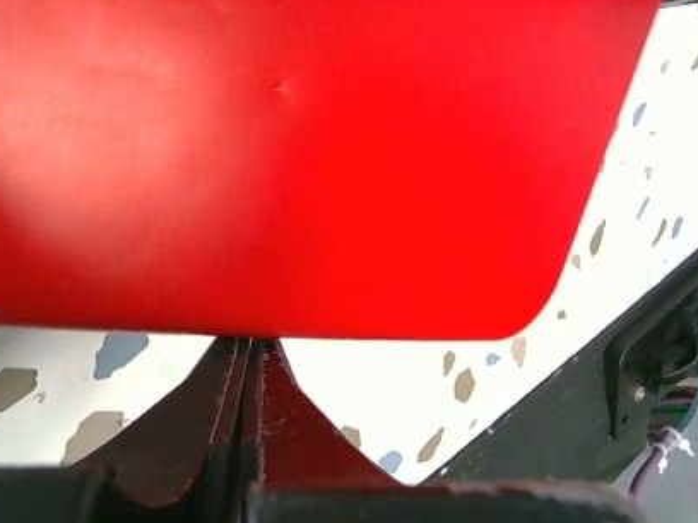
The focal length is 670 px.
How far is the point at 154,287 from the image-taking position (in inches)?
3.98

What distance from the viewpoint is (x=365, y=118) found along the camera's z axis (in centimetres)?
11.0

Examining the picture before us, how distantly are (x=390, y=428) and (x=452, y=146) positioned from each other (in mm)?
183

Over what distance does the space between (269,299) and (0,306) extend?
1.66 inches

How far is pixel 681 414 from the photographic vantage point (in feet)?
1.672

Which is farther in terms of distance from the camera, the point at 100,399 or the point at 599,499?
the point at 100,399

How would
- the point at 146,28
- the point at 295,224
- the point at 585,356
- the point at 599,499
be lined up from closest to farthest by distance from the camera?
the point at 599,499, the point at 146,28, the point at 295,224, the point at 585,356

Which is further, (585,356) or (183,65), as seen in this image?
(585,356)

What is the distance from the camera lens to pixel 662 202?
0.396 metres

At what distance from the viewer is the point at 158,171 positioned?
95 millimetres

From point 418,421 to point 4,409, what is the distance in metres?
0.176

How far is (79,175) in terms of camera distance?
3.53 inches

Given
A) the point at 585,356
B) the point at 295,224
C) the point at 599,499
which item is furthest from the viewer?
the point at 585,356

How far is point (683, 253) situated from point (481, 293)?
0.350 metres

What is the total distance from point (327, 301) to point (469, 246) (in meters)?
0.032

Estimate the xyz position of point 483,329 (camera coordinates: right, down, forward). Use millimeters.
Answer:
(28, 14, 144)

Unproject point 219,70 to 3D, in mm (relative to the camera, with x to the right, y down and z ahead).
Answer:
(-19, -28, 95)

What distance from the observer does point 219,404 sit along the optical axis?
9.7 cm

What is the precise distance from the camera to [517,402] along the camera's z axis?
348mm

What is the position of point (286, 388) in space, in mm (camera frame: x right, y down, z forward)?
(-10, 20, 104)

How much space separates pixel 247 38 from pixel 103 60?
21 millimetres

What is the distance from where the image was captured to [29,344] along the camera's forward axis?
164 mm

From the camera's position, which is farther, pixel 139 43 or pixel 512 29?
pixel 512 29
